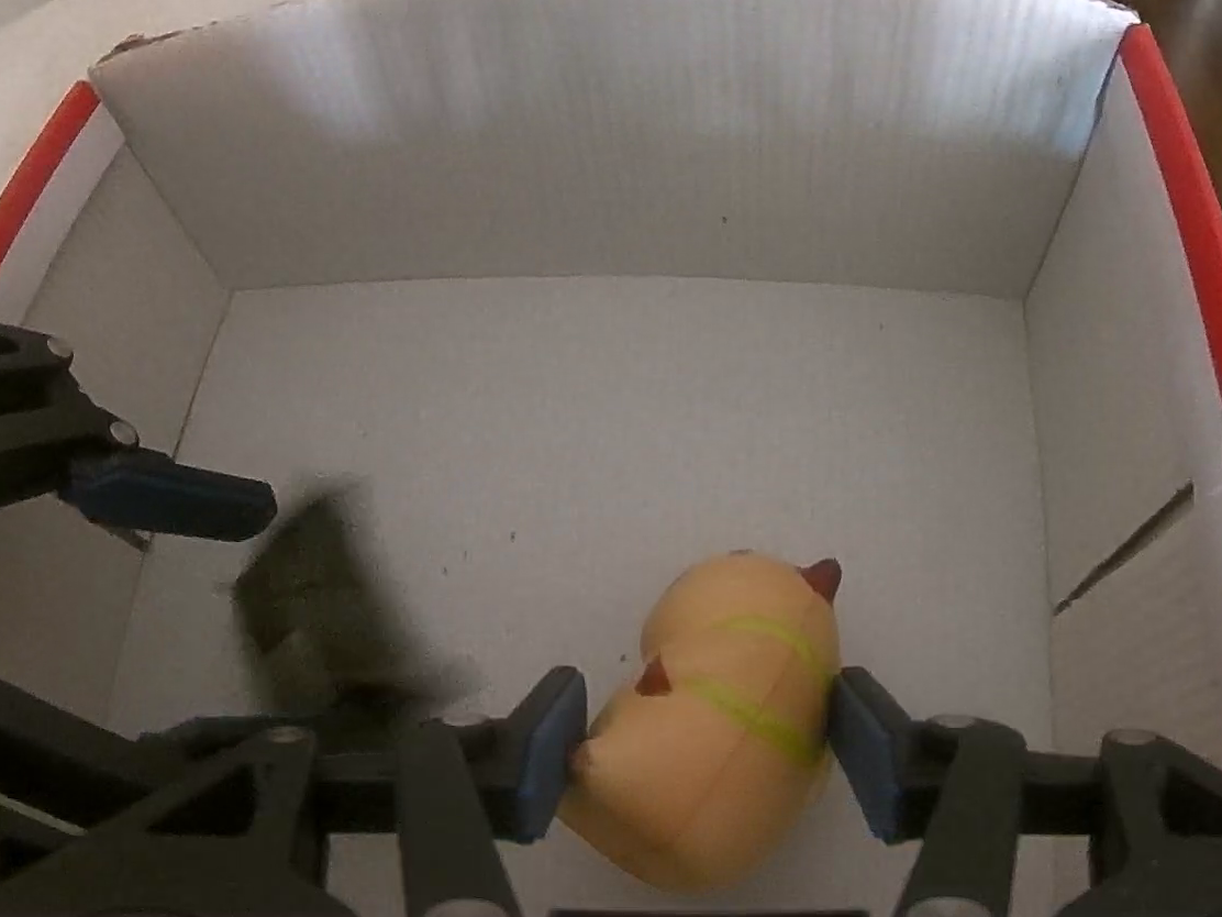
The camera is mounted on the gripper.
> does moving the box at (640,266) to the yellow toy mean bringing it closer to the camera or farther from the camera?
closer
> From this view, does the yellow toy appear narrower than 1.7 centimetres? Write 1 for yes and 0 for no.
0
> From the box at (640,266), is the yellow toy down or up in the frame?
down
